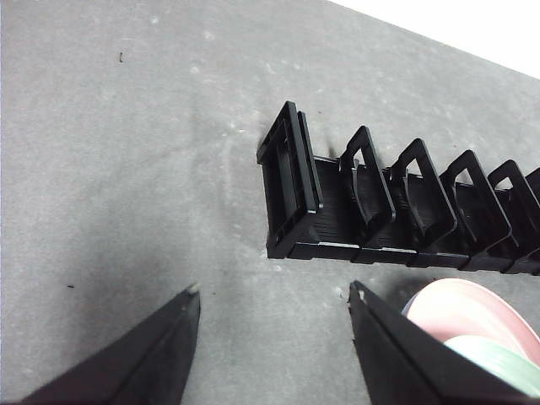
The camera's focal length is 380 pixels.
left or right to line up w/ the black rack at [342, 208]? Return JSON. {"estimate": "right"}
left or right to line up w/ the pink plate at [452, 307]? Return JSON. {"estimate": "right"}
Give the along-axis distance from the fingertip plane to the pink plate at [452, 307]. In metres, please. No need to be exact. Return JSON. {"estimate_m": 0.20}
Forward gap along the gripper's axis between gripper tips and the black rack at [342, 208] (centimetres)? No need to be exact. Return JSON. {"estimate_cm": 27}
